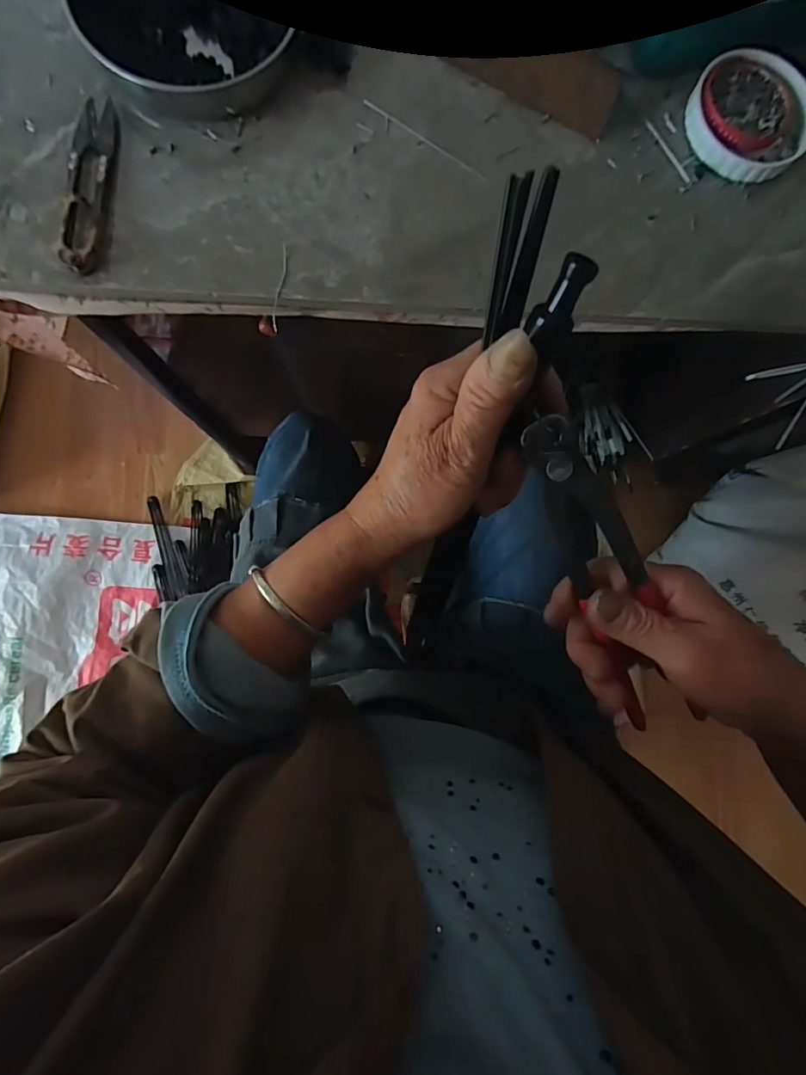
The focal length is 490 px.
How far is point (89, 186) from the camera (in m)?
0.302
